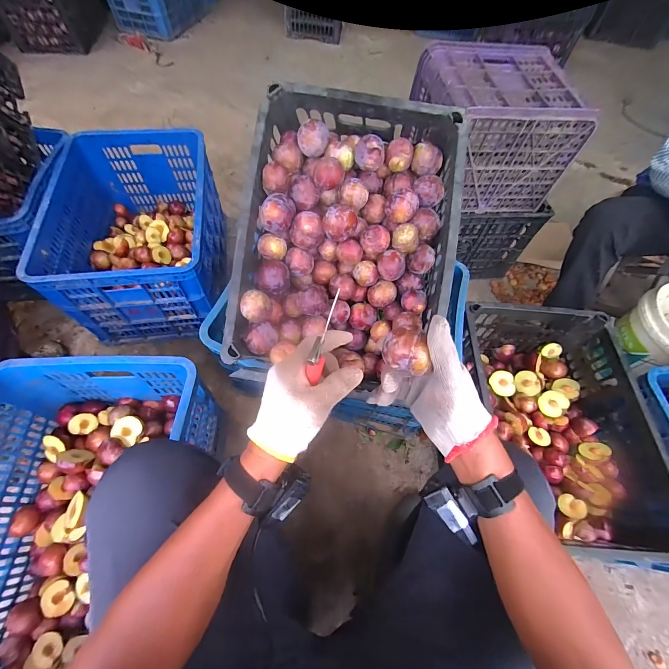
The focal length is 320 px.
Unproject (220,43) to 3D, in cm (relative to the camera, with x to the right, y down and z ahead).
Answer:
(-67.0, -171.6, 189.4)

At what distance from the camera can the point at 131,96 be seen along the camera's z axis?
156.7 cm

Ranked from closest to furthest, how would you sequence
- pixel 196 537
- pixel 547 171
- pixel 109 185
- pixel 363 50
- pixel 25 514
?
pixel 196 537
pixel 25 514
pixel 547 171
pixel 109 185
pixel 363 50

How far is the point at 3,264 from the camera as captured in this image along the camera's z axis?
2.727 ft

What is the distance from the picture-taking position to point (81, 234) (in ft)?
2.87

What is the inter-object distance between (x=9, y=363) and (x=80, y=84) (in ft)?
5.44

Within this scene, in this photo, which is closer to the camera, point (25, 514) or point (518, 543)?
point (518, 543)

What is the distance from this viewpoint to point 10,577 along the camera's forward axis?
59.2cm

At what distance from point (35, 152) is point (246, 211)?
2.820ft

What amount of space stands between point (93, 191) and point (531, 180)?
4.055ft

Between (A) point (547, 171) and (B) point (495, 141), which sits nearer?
(B) point (495, 141)

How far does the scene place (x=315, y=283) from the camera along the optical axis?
62.4 centimetres

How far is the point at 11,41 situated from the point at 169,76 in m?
0.84

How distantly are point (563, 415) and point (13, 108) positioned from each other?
5.302 ft

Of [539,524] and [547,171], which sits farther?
[547,171]

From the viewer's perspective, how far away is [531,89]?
2.455 ft

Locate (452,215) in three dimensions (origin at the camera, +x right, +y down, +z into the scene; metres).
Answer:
(0.189, -0.190, 0.514)

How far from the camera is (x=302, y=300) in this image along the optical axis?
619mm

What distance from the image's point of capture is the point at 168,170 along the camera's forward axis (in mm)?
1048

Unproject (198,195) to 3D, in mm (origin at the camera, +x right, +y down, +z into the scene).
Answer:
(-339, -347, 803)

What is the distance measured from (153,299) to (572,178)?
194.7 centimetres

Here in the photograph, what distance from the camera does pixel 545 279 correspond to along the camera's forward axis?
3.799ft

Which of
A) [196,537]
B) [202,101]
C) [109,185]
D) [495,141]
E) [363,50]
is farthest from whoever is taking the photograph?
[363,50]
